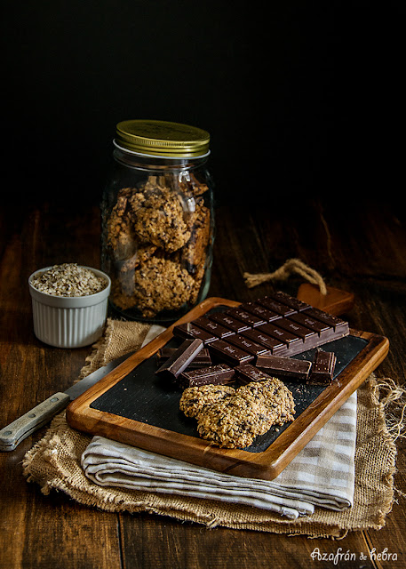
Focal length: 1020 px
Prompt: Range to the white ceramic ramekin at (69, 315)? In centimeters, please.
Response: It's 89.8 centimeters away.

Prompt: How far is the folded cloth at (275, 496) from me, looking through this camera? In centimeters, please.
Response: Somewhere near 74.0 centimeters.

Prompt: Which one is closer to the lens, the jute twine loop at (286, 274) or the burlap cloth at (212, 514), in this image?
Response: That would be the burlap cloth.

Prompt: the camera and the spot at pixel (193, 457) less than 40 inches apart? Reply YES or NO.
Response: YES

